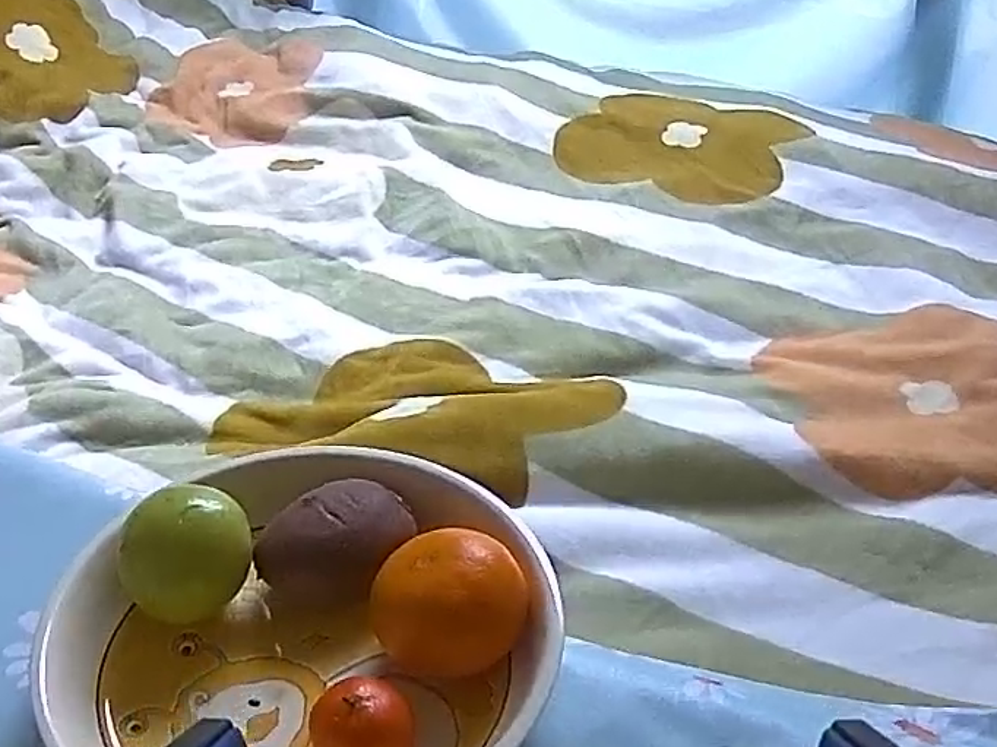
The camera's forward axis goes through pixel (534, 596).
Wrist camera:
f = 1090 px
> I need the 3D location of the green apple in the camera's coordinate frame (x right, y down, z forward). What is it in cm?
[-12.5, 1.9, 39.7]
